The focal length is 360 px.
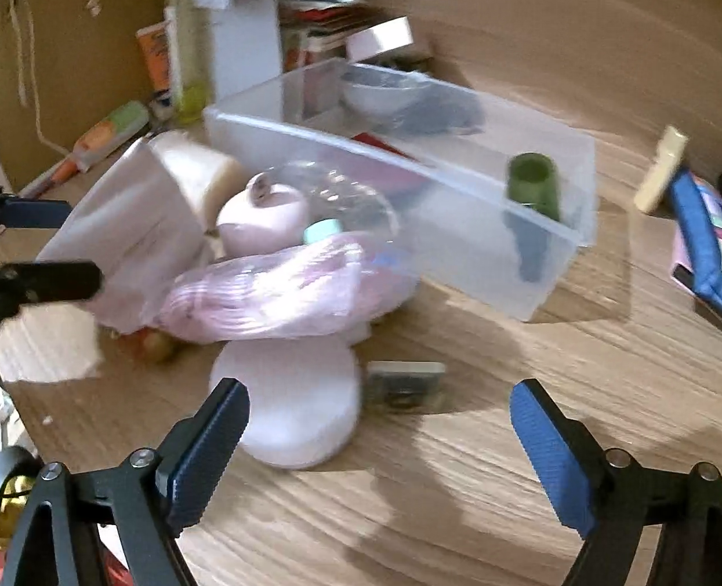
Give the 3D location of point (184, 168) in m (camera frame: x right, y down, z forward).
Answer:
(-0.120, -0.083, 0.210)

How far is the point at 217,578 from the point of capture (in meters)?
0.11

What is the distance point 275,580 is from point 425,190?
19.6 cm

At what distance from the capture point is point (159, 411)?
0.512ft

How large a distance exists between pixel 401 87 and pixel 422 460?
0.30 meters

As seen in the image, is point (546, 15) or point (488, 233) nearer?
point (488, 233)

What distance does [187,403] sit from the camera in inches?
6.34

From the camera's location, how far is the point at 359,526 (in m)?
0.13

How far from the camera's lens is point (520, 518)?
0.418 ft

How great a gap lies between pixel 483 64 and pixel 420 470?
39.8cm

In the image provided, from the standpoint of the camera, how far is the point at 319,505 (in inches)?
5.27

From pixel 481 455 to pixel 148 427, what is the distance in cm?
16.6

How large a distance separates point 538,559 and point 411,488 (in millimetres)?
72

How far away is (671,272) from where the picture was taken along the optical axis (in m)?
0.23

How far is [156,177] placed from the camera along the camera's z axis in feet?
0.48

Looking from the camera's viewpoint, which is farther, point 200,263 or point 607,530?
point 200,263

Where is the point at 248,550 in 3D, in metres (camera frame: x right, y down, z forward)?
(-0.049, 0.109, 0.118)

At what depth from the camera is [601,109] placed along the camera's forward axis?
11.26 inches

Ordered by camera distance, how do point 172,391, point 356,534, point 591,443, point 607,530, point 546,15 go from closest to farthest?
1. point 607,530
2. point 591,443
3. point 356,534
4. point 172,391
5. point 546,15

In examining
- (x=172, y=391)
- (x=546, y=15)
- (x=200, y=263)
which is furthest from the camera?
(x=546, y=15)

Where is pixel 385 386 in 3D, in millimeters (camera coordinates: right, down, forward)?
(11, 42, 156)

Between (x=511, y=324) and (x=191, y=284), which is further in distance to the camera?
(x=511, y=324)

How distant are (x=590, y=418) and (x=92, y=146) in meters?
0.54
